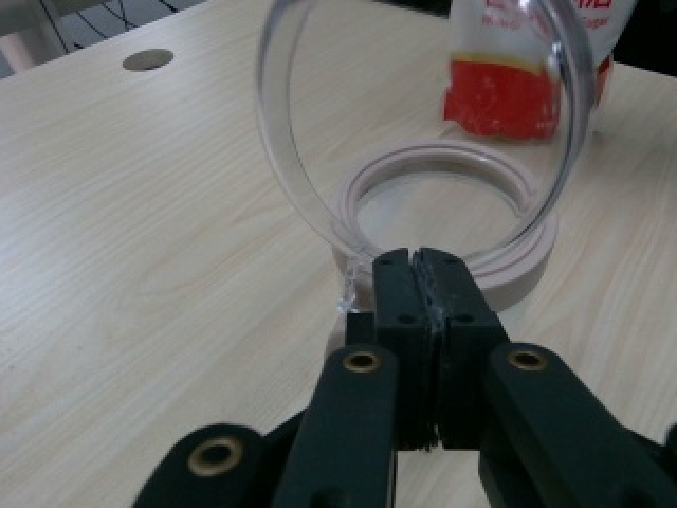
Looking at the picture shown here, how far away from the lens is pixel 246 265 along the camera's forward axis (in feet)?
0.878

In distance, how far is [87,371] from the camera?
0.229 meters

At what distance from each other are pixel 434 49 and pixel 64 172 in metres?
0.337

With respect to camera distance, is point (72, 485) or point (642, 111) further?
point (642, 111)

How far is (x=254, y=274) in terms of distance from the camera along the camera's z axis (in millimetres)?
263

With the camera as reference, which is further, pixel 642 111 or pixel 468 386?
pixel 642 111

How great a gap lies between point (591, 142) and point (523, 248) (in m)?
0.240

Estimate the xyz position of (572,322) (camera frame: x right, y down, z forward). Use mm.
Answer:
(120, 35, 226)

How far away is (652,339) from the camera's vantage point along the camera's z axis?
0.707ft

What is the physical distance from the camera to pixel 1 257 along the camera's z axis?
0.286 m

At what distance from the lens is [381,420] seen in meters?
0.060

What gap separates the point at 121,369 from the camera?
9.01 inches

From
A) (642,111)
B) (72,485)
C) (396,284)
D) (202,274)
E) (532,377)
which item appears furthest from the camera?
(642,111)

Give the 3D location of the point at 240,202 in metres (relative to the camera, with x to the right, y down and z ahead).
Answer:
(-0.063, -0.034, 0.306)

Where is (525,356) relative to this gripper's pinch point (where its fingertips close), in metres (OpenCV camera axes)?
(0.011, 0.009, -0.041)

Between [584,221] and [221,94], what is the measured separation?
0.307 metres

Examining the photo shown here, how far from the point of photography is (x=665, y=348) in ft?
0.695

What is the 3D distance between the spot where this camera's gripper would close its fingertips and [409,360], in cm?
3.5

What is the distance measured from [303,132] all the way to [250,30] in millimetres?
207

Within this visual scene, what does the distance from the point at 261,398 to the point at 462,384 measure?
0.152 m

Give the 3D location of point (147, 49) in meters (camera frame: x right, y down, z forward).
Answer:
(-0.189, -0.203, 0.473)

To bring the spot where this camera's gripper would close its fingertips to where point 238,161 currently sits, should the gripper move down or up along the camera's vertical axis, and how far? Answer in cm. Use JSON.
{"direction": "up", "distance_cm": 7.3}

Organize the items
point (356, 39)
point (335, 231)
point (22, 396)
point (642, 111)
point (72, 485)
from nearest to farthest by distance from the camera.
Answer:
point (335, 231) < point (72, 485) < point (22, 396) < point (642, 111) < point (356, 39)

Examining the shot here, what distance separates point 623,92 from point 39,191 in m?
0.459

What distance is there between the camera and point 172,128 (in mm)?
370

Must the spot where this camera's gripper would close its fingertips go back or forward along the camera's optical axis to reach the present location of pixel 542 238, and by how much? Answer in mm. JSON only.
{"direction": "forward", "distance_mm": 35}

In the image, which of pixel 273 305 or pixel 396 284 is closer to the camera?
pixel 396 284
